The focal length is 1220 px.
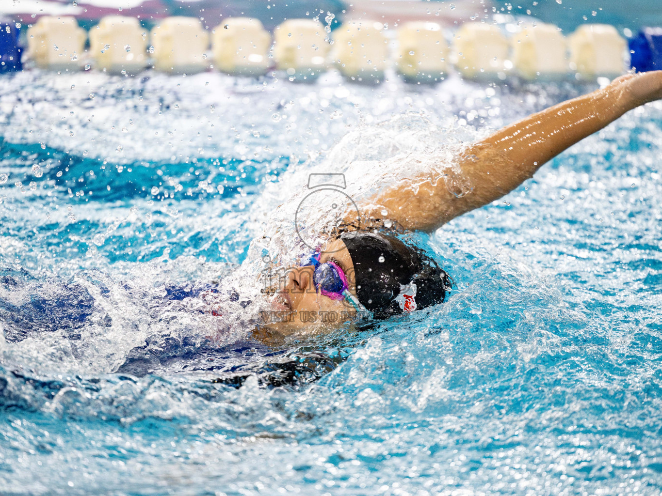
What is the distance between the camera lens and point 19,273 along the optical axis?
16.9ft

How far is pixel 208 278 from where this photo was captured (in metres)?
4.85

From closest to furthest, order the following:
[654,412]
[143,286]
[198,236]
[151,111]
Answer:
1. [654,412]
2. [143,286]
3. [198,236]
4. [151,111]

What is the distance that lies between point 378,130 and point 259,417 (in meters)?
2.41

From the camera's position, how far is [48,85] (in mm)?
10314

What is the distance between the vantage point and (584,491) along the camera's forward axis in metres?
2.97

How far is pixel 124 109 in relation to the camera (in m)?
9.49

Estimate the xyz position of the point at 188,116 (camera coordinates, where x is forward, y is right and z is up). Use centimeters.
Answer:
(932, -109, 101)

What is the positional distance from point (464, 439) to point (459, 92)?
27.2 ft

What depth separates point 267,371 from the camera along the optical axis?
3.54 m

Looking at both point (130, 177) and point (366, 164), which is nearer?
point (366, 164)

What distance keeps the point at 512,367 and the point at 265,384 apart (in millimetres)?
934

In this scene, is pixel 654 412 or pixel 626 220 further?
pixel 626 220

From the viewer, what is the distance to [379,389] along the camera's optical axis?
12.0 feet

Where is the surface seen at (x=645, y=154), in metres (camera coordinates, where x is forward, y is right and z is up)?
(8.87, 2.30, 0.68)

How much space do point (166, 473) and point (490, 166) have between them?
5.11 ft

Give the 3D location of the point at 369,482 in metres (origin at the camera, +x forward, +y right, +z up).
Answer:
(2.97, 0.09, -0.57)

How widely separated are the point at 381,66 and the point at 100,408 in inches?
370

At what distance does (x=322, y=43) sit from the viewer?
12633mm

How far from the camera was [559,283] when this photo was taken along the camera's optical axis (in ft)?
17.7

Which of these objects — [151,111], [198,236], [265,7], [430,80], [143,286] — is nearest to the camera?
[143,286]

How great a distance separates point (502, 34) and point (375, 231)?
10133mm

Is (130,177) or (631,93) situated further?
(130,177)
